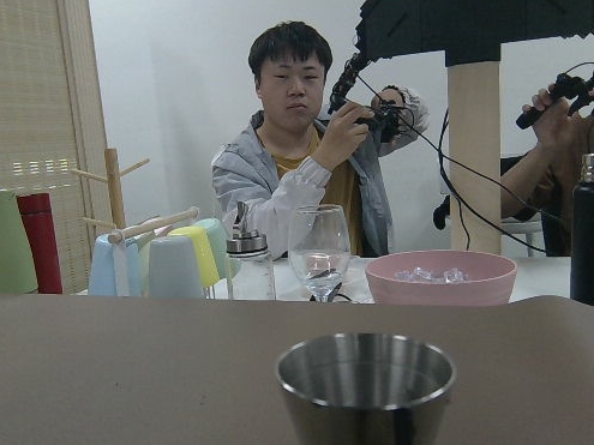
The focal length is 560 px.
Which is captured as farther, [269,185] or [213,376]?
[269,185]

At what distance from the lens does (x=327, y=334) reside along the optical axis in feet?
1.659

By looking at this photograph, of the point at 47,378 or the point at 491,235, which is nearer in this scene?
the point at 47,378

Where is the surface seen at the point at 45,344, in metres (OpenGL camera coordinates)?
(-0.242, -0.117, -0.521)

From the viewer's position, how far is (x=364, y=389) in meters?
0.168

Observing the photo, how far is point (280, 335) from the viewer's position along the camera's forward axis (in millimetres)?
510

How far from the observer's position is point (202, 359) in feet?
1.513

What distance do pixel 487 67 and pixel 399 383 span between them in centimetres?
102.7

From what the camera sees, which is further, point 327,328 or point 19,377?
point 327,328

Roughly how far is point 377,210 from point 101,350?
955mm

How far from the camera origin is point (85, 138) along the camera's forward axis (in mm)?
1968

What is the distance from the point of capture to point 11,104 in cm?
163.9

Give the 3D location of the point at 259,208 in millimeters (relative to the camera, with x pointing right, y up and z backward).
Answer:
(-84, 32, -1253)

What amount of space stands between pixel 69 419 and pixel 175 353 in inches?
4.83

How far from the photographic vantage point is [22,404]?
0.395 meters

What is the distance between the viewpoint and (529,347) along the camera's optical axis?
0.447m

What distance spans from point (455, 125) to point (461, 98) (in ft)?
0.166
